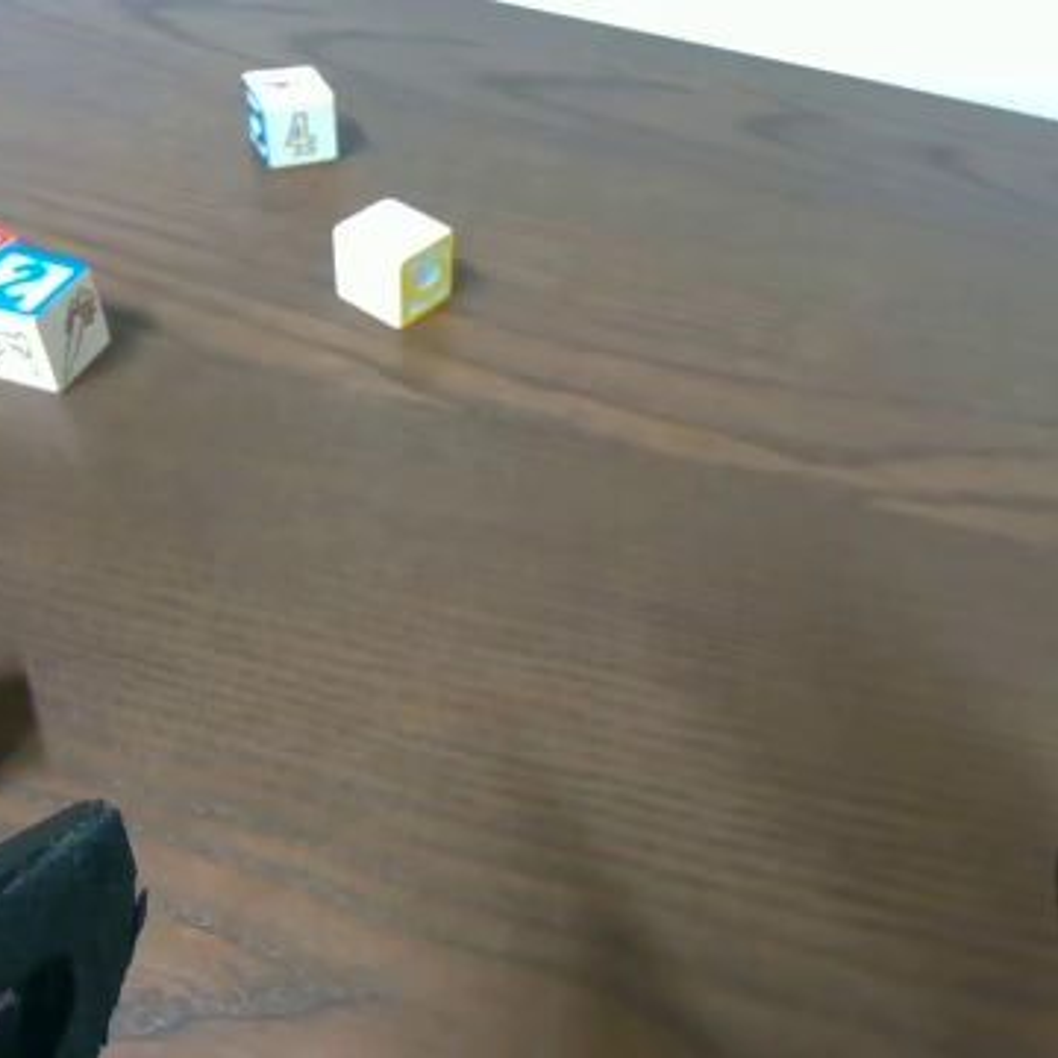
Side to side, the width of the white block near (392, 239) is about 4.4 centimeters.
